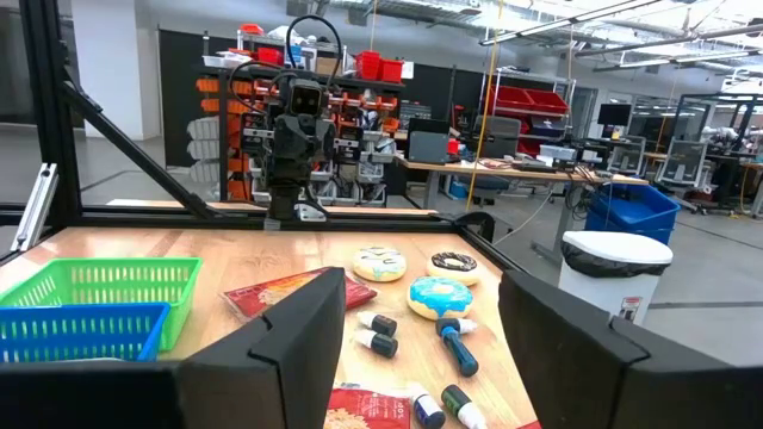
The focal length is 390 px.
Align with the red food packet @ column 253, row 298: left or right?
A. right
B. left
B
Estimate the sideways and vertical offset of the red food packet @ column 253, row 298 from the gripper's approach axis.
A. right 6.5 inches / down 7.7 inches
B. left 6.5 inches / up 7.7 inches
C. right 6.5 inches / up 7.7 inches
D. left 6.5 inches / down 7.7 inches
D
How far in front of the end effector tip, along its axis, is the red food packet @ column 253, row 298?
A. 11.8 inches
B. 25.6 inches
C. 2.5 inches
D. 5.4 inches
A
